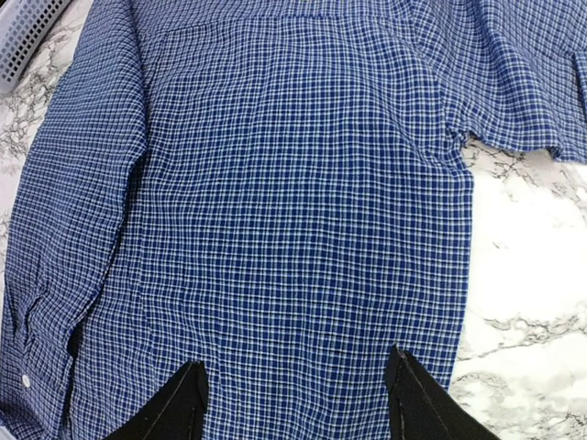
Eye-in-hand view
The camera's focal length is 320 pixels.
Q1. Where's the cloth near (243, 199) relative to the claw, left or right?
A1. Left, that's it.

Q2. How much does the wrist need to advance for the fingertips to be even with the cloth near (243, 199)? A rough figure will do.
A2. Around 0.14 meters forward.

